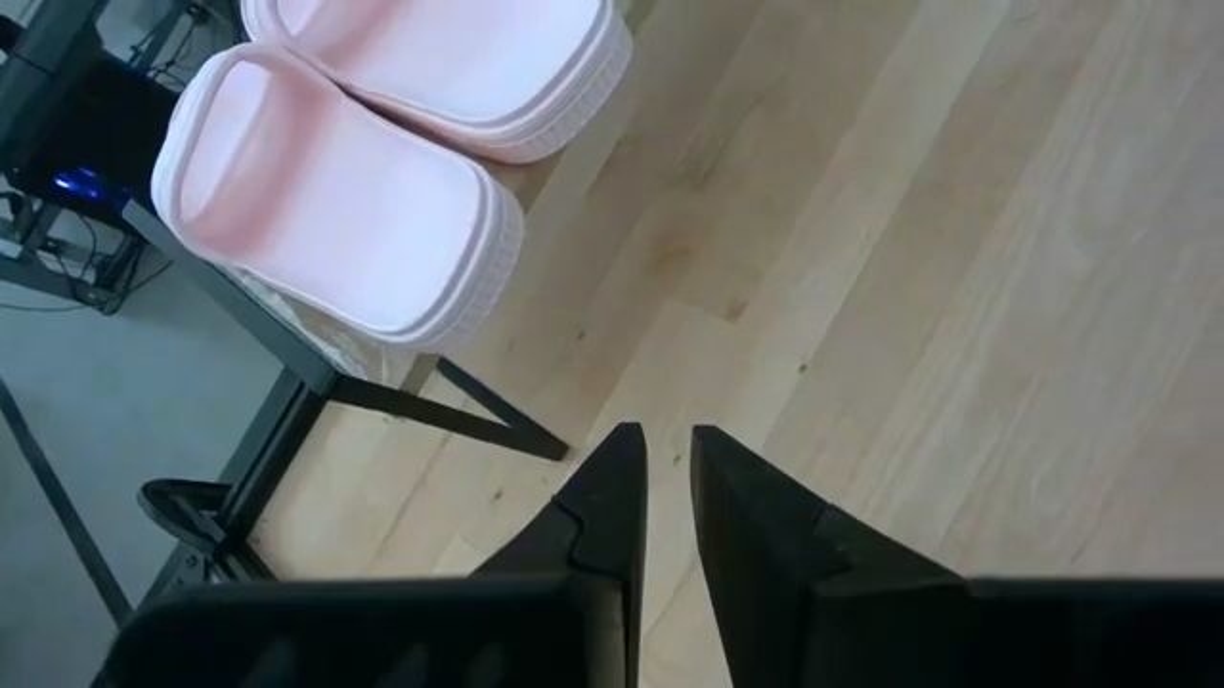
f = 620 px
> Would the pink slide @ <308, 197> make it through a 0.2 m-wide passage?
yes
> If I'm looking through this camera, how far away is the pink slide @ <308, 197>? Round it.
approx. 27 cm
